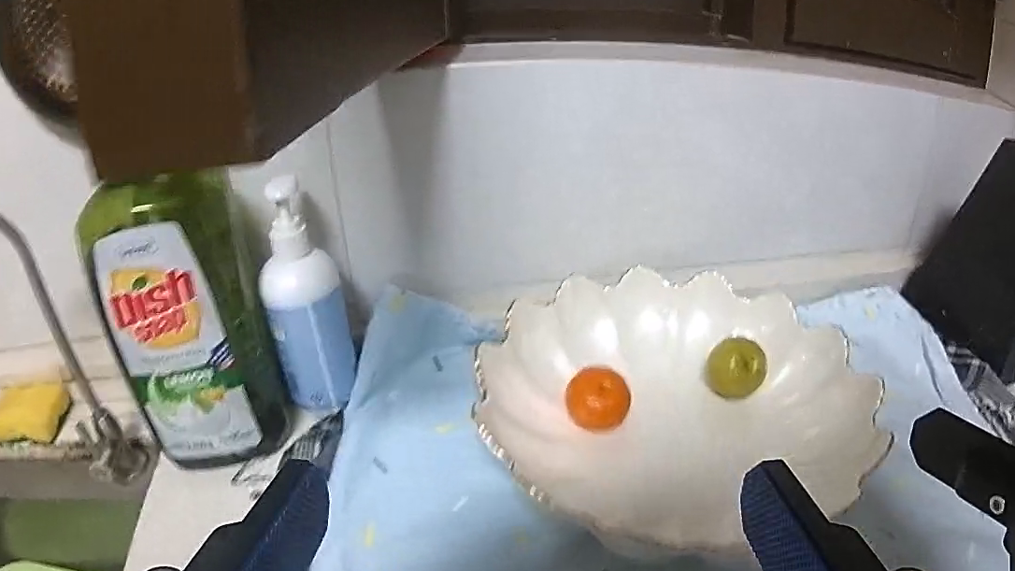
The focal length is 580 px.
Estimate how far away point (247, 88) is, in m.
0.110
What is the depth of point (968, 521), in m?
0.307
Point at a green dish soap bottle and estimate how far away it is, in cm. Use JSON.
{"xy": [183, 318], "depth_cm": 30.8}
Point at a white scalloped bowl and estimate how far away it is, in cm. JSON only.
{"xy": [830, 423], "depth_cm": 36.6}
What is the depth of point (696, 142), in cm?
44.7
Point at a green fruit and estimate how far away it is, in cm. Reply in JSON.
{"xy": [735, 368], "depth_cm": 41.2}
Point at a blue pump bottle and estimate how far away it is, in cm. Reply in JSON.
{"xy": [306, 310], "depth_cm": 36.9}
